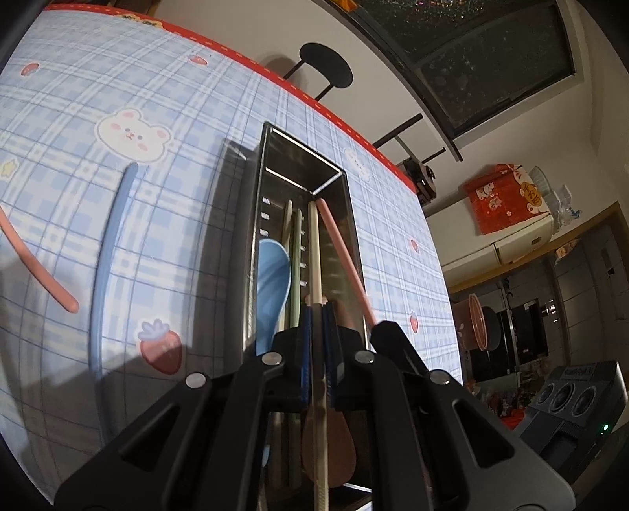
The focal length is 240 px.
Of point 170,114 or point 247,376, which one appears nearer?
point 247,376

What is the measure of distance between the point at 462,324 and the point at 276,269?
3.069ft

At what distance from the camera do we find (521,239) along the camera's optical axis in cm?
119.5

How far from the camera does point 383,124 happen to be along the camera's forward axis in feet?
3.883

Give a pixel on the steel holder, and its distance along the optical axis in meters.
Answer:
(346,205), 0.209 meters

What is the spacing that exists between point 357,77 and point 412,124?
0.449 meters

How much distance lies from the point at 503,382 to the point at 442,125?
3.337m

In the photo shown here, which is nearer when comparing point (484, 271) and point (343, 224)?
point (343, 224)

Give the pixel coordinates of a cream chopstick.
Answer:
[314, 251]

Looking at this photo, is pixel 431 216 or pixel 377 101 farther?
pixel 431 216

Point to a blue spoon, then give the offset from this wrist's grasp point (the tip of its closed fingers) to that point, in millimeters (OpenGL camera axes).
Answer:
[273, 283], offset (-26, 15, -20)

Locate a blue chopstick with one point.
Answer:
[106, 267]

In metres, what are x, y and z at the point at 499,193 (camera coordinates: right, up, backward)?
(1.315, 0.416, -1.316)

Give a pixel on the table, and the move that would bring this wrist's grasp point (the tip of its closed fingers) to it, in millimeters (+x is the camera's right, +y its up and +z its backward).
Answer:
(195,99), offset (-117, 185, -52)

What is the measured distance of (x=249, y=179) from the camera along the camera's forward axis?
6.70 inches

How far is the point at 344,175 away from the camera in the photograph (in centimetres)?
22.8

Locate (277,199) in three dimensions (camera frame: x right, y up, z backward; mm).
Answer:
(-33, 47, -209)

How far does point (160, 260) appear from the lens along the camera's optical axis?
0.394 ft

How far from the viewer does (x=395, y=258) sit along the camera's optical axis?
0.333 meters

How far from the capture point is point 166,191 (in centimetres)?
13.6

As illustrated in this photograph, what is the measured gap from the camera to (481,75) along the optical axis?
2.987ft

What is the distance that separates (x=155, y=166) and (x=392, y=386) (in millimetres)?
183

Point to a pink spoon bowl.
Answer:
(342, 452)
